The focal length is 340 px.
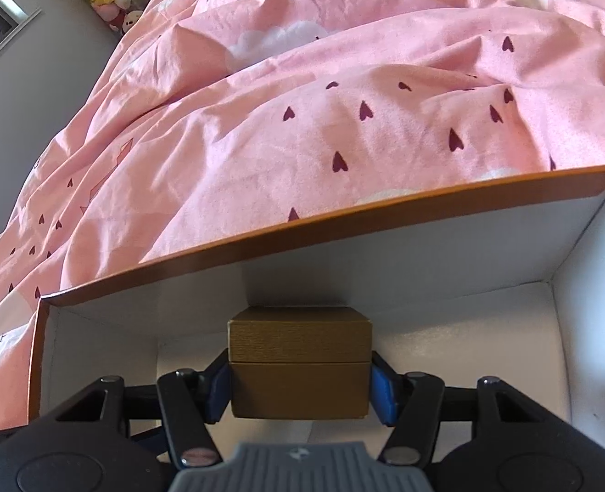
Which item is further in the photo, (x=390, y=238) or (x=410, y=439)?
(x=390, y=238)

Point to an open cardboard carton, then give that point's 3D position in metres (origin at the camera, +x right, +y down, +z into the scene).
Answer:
(445, 195), at (0.046, -0.017, 0.104)

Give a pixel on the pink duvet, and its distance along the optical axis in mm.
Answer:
(307, 104), 239 mm

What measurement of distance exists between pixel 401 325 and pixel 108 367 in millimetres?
204

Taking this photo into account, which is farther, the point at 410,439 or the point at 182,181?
the point at 182,181

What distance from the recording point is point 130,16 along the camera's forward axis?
1344mm

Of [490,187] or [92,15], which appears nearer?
[490,187]

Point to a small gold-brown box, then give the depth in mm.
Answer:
[301, 366], 119 mm

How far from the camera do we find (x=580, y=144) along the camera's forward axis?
0.131 metres

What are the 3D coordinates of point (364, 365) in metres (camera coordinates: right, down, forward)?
(0.023, 0.043, 0.118)

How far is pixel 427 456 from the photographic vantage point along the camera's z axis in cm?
5.3

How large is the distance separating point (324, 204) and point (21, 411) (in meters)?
0.352

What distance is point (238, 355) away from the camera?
0.121 metres

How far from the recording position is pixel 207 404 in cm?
8.8

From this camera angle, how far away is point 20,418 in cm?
22.6

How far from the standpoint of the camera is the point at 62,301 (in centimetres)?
16.7

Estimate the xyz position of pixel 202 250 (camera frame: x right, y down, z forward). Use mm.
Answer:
(-38, 1, 127)

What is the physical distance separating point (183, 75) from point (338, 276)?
1.253 feet

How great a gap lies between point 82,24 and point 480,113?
1.942 m

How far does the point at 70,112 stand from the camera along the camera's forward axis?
4.101ft
